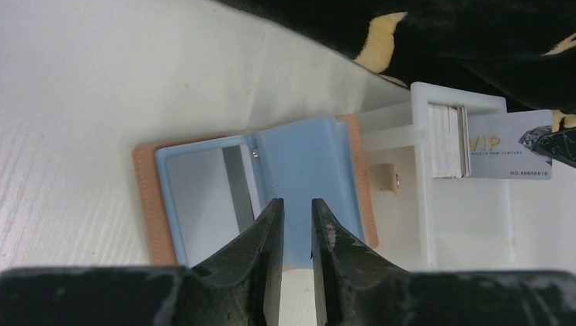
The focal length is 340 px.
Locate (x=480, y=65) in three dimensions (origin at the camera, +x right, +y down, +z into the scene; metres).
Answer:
(0.195, -0.099, 0.330)

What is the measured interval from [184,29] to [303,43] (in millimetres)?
93

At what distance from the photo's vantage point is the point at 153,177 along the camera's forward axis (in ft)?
0.646

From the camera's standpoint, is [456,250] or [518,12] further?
[456,250]

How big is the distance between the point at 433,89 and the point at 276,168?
0.120 metres

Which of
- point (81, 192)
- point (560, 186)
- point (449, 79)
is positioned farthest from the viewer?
point (560, 186)

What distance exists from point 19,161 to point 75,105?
0.127 ft

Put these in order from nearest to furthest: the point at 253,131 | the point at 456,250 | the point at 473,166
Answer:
1. the point at 253,131
2. the point at 473,166
3. the point at 456,250

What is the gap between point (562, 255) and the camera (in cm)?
50.4

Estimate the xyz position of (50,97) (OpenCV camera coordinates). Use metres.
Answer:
(-0.124, -0.034, 0.179)

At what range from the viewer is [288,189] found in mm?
230

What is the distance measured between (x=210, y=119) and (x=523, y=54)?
0.289 metres

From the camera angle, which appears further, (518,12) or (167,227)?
(518,12)

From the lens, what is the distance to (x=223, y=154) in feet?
0.701

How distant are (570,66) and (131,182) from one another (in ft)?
1.329

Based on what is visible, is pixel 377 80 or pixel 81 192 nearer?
pixel 81 192

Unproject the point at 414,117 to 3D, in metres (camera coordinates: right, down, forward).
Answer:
(0.084, -0.030, 0.220)

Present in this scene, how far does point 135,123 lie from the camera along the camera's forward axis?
200mm

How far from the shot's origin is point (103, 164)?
0.625 ft

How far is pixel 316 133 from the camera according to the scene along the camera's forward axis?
0.223 metres

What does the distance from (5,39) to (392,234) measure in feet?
0.825

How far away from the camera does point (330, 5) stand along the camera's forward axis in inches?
9.88

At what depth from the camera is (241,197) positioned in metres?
0.219
